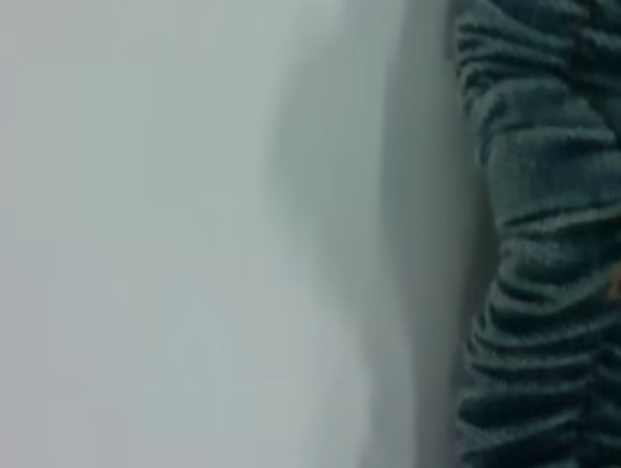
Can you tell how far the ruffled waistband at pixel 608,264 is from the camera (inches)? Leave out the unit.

7.7

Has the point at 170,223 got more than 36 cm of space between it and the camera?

Nope.

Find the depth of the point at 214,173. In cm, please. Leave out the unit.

19.0

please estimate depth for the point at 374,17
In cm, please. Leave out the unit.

20.3

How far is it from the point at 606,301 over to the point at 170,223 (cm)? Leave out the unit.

6.2

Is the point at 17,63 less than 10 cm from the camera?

Nope.

